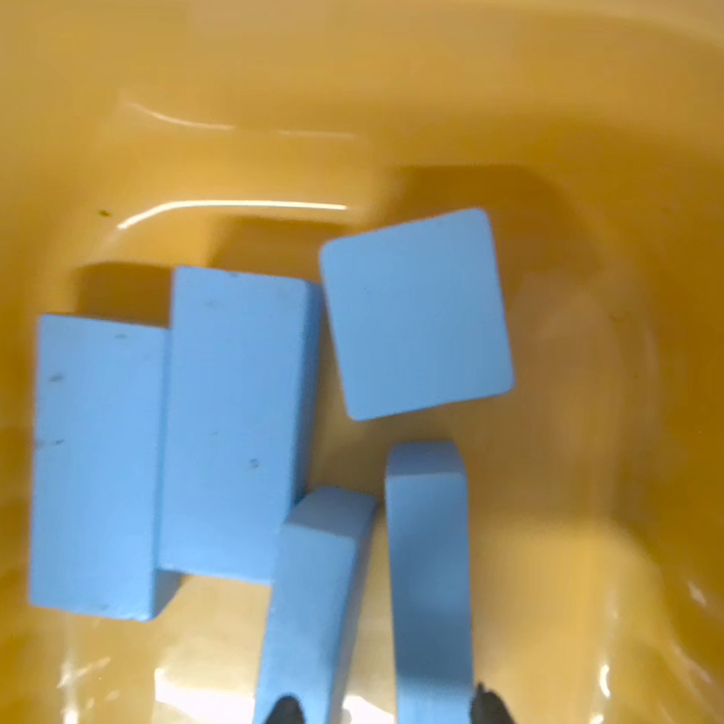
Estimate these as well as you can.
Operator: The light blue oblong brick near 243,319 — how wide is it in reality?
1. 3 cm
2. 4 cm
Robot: 1
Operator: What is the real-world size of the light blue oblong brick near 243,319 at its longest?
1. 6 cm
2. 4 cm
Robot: 1
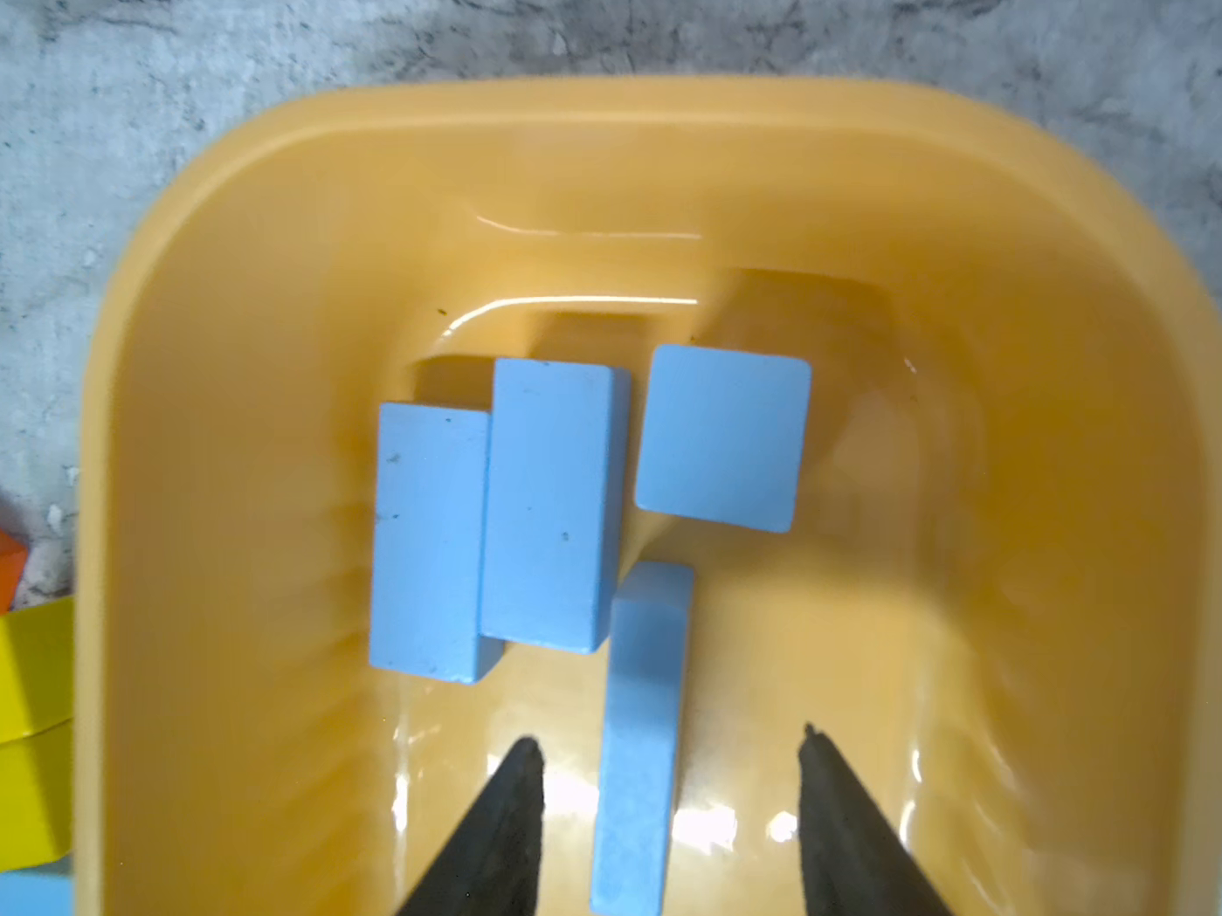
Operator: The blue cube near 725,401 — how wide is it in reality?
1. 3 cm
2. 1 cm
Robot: 1
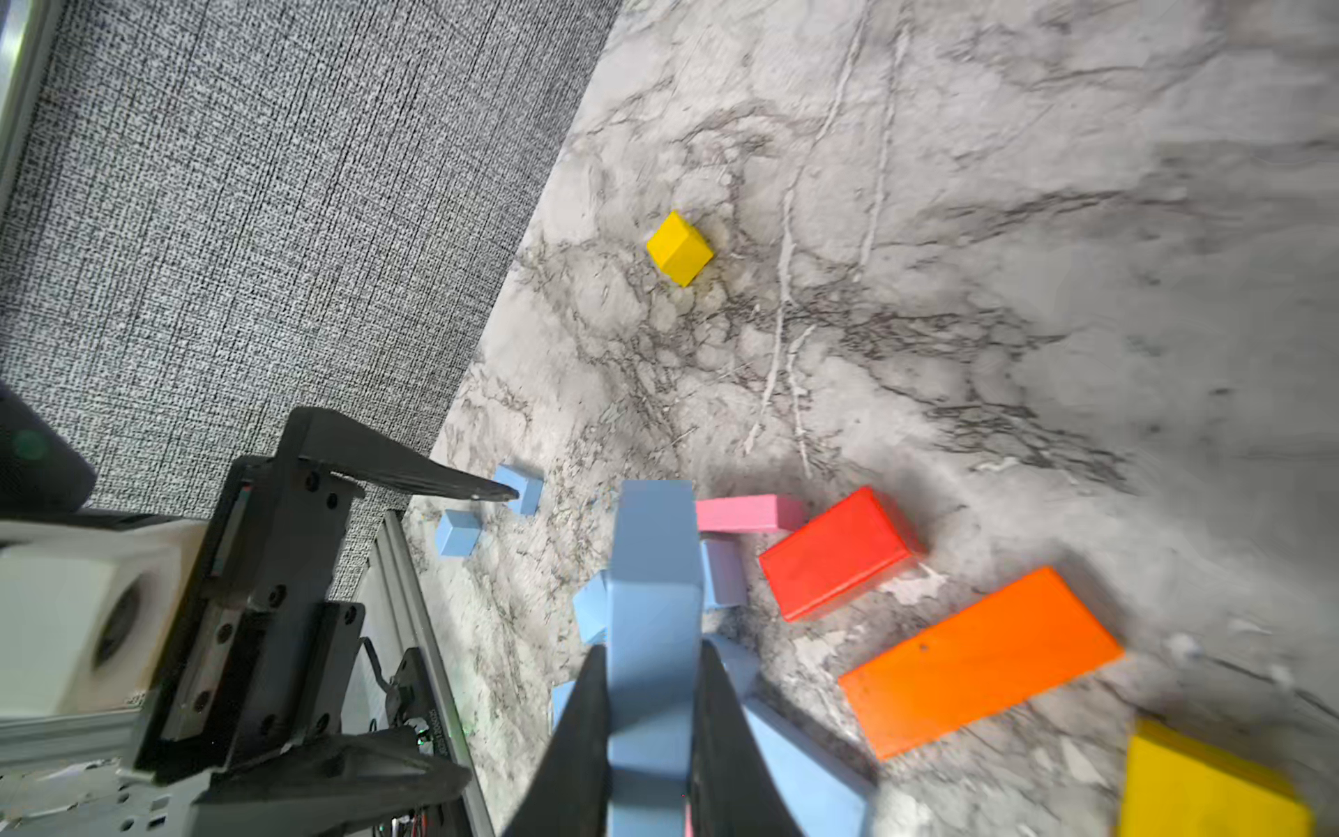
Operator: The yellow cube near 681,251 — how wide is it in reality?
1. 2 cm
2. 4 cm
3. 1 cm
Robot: 2
